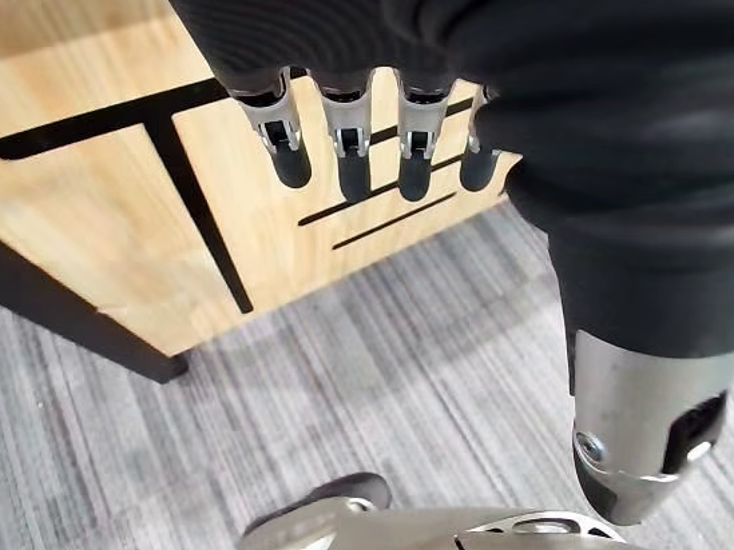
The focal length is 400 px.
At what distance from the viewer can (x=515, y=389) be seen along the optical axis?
70.5 cm

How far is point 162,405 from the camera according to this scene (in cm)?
70.9

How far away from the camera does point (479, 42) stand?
5.7 cm

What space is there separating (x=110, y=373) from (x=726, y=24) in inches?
34.13

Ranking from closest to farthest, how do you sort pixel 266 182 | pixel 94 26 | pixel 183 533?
1. pixel 94 26
2. pixel 266 182
3. pixel 183 533

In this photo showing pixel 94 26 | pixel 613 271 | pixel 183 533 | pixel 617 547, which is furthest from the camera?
pixel 183 533

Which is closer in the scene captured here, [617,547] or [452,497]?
[617,547]

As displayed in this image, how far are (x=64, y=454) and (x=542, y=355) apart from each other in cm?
83.0

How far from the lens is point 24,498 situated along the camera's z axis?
2.152 feet

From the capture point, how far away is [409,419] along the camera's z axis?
69.0cm

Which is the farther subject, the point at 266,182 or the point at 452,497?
the point at 452,497

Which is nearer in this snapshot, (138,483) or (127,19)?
(127,19)

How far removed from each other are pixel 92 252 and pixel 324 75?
1.229ft

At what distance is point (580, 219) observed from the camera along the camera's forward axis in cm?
6.3

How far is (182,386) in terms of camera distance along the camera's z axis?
72.2 centimetres

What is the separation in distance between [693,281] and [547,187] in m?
0.027

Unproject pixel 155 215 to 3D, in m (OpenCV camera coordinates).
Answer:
(-0.195, -0.055, 0.395)

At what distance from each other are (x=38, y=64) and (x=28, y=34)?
0.018 meters

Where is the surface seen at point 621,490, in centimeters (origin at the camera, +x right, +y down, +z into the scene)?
(7.1, 6.0, 10.6)

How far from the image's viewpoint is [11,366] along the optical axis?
742mm

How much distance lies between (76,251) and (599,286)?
1.449 feet

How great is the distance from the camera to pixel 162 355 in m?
0.635

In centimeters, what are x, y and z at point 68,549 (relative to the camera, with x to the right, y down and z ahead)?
(-45.3, 41.9, 62.6)
